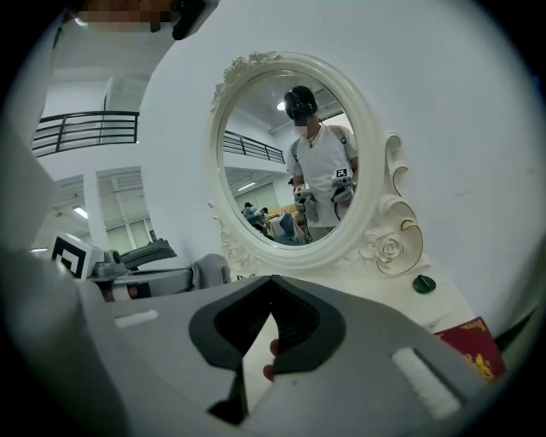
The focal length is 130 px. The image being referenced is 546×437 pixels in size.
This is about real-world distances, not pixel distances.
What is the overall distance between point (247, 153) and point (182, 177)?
12.841 feet

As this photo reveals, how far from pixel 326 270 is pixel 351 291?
92 mm

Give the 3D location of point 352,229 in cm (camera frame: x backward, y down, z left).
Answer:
(-26.4, 3.2, -17.4)

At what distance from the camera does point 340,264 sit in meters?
0.30

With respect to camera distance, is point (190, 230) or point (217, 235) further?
point (190, 230)

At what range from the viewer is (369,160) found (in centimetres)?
20.9

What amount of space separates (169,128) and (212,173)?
21.71 inches

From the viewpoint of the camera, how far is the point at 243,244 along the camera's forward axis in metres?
0.44

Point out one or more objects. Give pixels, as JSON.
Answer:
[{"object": "mirror", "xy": [294, 162]}]

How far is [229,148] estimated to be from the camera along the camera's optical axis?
345.3 cm

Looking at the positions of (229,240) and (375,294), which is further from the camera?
(229,240)

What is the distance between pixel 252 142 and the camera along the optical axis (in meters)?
4.20

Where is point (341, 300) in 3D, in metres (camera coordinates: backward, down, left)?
(-0.064, 0.052, -0.040)

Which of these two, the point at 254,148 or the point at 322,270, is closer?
the point at 322,270

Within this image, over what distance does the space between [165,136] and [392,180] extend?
3.579 ft

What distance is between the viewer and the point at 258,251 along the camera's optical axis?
41.2 centimetres

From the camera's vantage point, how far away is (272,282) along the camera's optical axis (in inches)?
3.79

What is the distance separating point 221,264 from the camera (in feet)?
0.51
